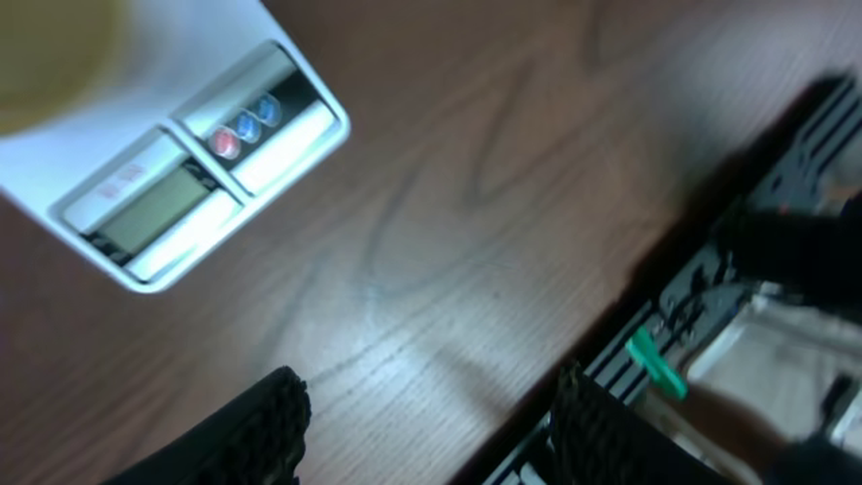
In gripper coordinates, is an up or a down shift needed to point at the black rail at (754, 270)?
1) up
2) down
2) down
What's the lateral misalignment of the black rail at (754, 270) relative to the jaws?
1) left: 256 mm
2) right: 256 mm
2) right: 256 mm
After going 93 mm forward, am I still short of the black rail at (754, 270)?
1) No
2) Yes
2) Yes
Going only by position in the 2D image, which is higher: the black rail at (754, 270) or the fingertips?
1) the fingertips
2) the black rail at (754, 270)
2) the black rail at (754, 270)
